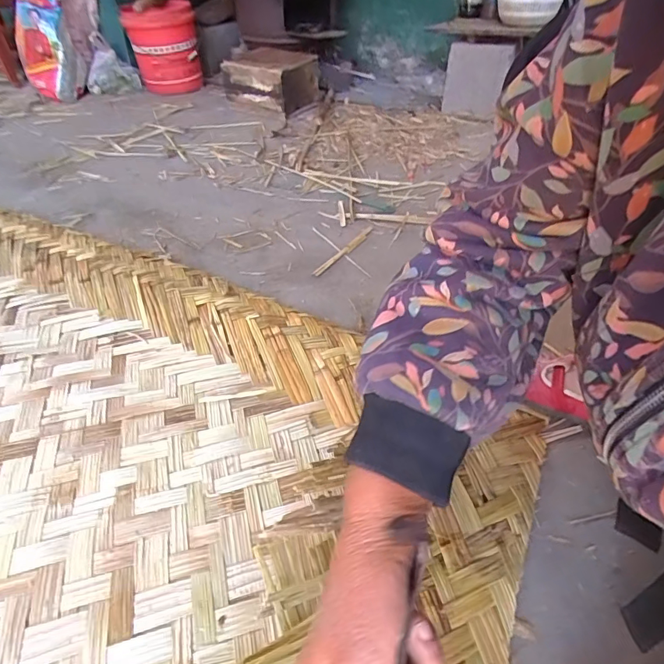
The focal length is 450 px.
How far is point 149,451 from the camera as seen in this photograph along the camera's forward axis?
0.529 m

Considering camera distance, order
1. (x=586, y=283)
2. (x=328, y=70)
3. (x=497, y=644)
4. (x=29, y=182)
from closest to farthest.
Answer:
1. (x=586, y=283)
2. (x=497, y=644)
3. (x=29, y=182)
4. (x=328, y=70)

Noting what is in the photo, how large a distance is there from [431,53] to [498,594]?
1710mm

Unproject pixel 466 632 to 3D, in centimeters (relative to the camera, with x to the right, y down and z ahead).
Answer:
(11.0, 24.7, 37.1)

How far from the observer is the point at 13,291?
0.761 meters

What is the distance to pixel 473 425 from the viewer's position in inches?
10.13

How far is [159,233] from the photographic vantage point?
92.7 cm

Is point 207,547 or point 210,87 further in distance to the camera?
point 210,87

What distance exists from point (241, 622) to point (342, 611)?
0.234 meters

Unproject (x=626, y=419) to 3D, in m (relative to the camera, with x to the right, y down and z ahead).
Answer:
(0.132, 0.039, 0.202)

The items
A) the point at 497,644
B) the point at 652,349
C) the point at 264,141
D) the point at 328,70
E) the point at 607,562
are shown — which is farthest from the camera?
the point at 328,70

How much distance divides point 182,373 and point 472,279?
18.41 inches

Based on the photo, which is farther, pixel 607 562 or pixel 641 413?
pixel 607 562

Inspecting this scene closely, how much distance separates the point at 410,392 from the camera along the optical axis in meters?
0.255

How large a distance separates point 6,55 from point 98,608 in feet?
6.755

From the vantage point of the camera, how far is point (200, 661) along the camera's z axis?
1.234 feet

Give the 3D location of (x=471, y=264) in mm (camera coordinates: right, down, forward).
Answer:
(89, -43, 289)

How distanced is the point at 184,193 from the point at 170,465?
0.732m

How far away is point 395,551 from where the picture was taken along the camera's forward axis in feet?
0.767

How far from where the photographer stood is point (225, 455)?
20.55 inches

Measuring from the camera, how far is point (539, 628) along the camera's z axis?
0.395 m

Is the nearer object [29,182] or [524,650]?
[524,650]

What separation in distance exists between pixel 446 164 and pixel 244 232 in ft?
1.784
